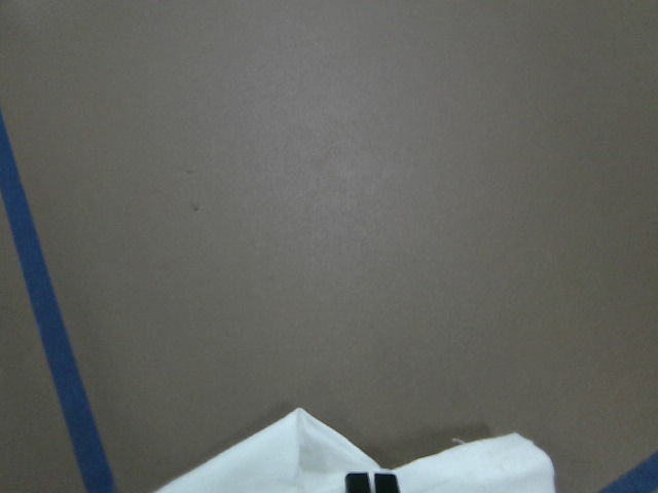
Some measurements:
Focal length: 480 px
### Which one is closer to the lens, the spot at pixel [309, 192] or the cloth seen at [288, 463], in this image? Reply in plain English.
That's the cloth seen at [288, 463].

### Please report the distance between the lens and the spot at pixel [186, 385]. A rough figure will do. Reply in plain English.
Its depth is about 19 centimetres.

### Depth estimate for the spot at pixel [275, 308], please. A rough figure will do. Reply in plain English.
About 20 centimetres.

### What distance is the spot at pixel [539, 197] from the camera at? A rough figure will do. Reply in plain English.
Roughly 23 centimetres from the viewpoint.

### Does the spot at pixel [336, 400] fall at a range of less than 9 centimetres from the camera? Write 1 for yes and 0 for no.
0

